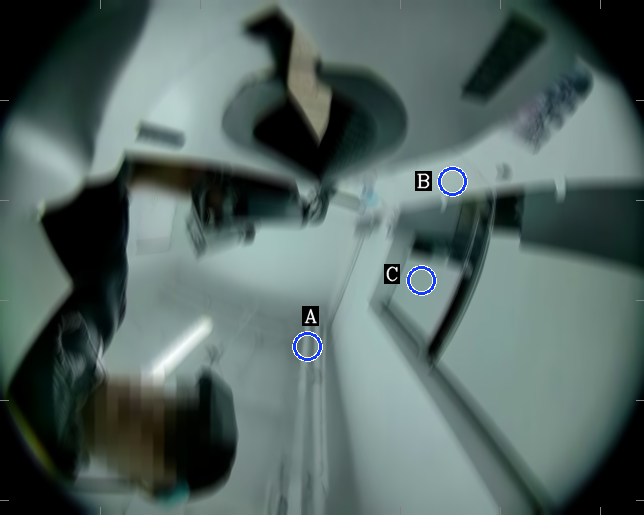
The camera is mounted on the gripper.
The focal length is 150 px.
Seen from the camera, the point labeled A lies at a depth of 5.7 ft.
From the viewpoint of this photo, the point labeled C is 3.3 ft away.
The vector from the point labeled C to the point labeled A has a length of 5.0 ft.
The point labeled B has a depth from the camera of 1.7 ft.
